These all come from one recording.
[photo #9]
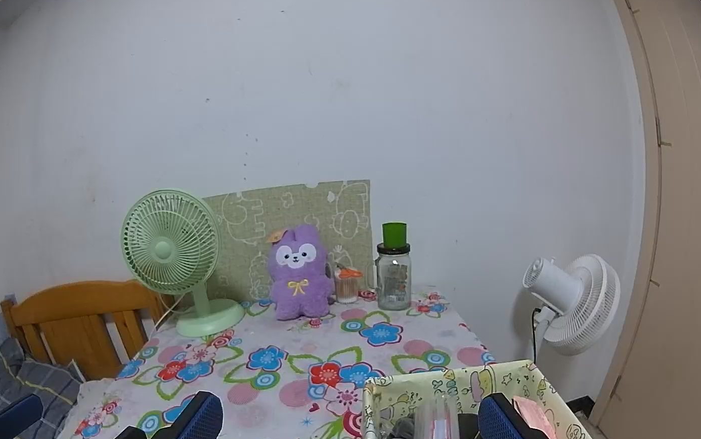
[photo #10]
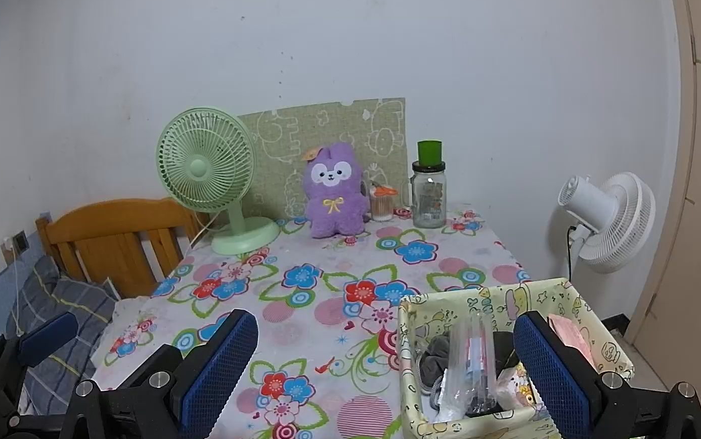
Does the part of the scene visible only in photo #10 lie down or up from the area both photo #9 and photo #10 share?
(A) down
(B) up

A

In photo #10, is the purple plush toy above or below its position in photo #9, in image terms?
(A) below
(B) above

B

